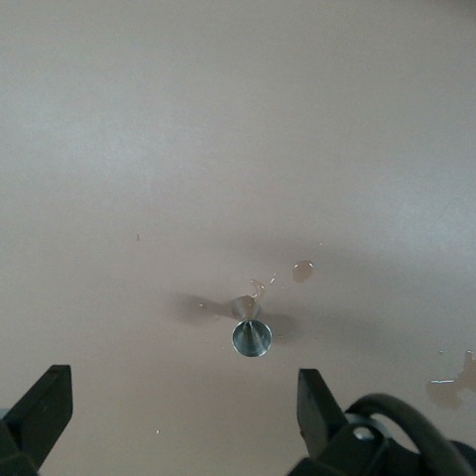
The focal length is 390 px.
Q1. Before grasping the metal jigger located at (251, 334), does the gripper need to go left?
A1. no

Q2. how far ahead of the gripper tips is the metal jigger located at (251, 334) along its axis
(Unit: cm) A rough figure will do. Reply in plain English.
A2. The gripper's remaining advance to be level with the metal jigger located at (251, 334) is 31 cm.

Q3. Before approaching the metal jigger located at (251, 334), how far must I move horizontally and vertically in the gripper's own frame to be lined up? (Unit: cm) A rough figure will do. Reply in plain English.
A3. Aligning the claw with the metal jigger located at (251, 334) in the end effector's frame takes 6 cm to the right and 8 cm down.

